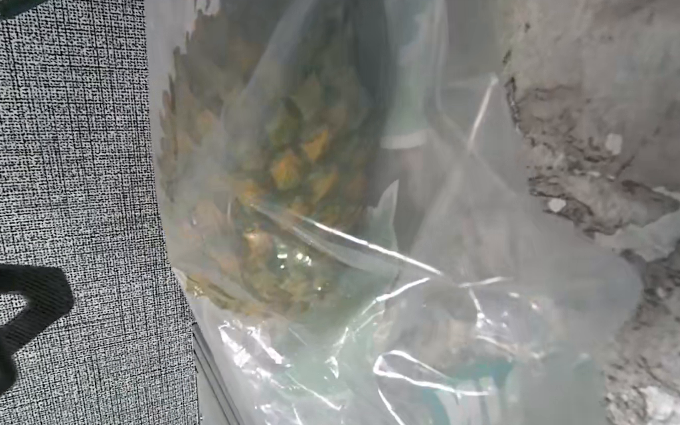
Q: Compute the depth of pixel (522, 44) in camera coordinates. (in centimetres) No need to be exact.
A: 16 centimetres
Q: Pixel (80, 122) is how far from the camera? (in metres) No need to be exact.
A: 0.54 metres
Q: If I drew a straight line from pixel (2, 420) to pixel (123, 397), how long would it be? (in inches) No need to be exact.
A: 6 inches
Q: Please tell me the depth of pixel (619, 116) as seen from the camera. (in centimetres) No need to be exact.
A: 13 centimetres
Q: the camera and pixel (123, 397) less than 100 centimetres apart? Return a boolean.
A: true
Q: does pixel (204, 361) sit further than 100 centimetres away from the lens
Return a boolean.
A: false
